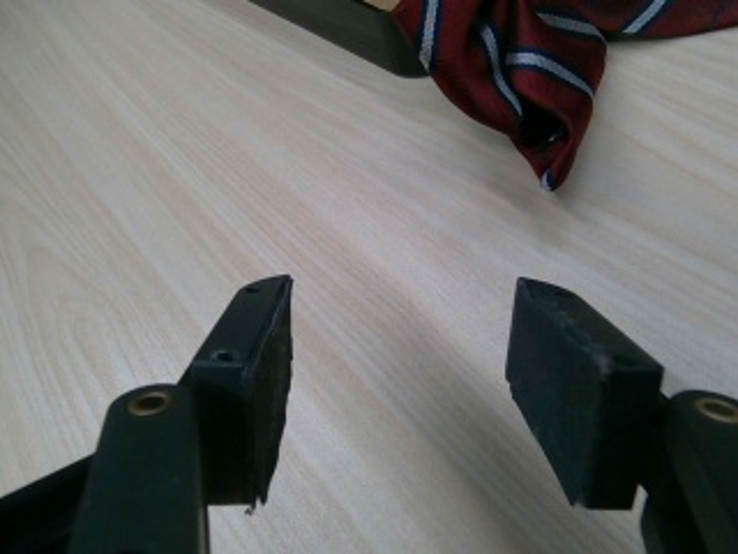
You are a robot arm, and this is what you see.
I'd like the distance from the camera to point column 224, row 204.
19.6 centimeters from the camera.
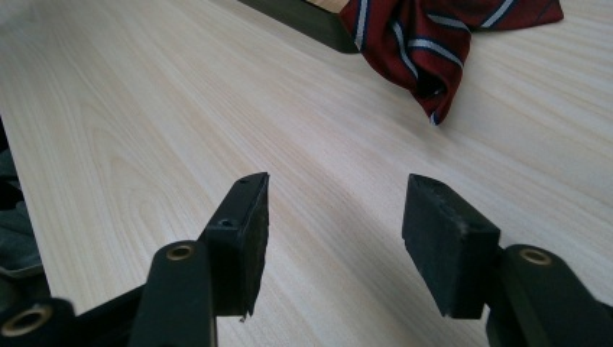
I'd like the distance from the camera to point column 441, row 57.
14.4 centimeters from the camera.
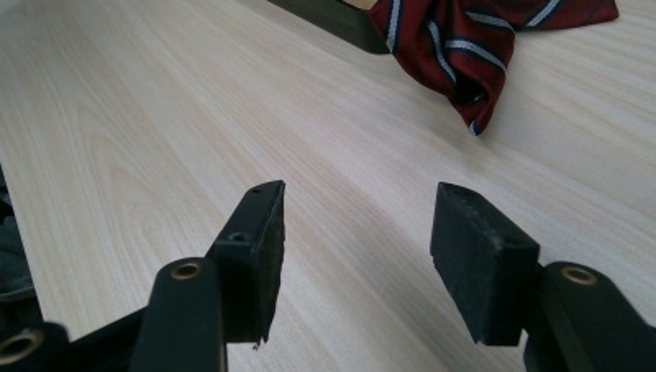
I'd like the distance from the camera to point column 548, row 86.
16.8 centimeters from the camera.
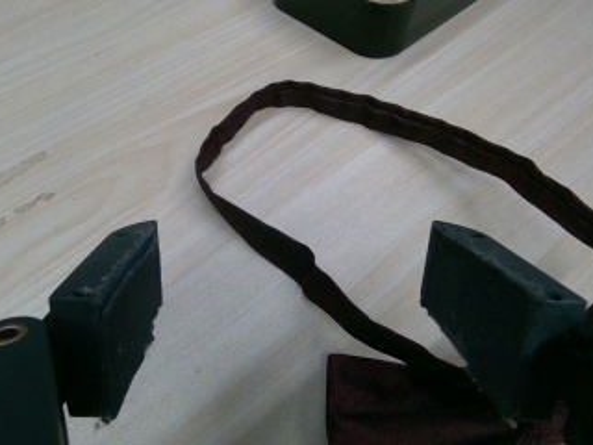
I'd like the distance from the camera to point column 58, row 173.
17.8 centimeters from the camera.
